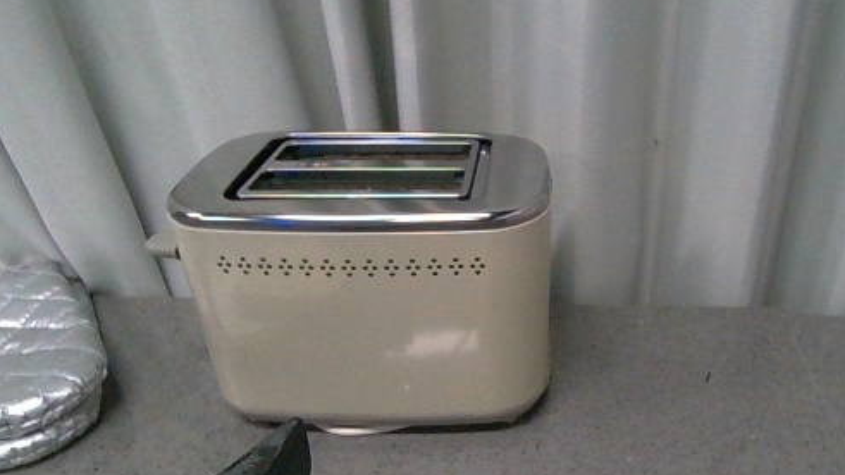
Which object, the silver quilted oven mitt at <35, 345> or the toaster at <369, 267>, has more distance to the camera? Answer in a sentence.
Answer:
As for the silver quilted oven mitt at <35, 345> and the toaster at <369, 267>, the farther away is the silver quilted oven mitt.
